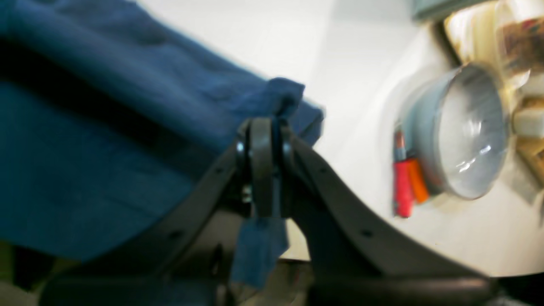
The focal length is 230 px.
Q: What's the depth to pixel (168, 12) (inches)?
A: About 7.4 inches
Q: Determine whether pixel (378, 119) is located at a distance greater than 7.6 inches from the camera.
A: Yes
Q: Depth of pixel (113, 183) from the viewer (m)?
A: About 0.171 meters
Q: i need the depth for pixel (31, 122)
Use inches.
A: About 5.9 inches
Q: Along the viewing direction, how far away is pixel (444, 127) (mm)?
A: About 365 millimeters
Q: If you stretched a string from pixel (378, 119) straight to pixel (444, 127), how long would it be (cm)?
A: About 14.3 centimeters
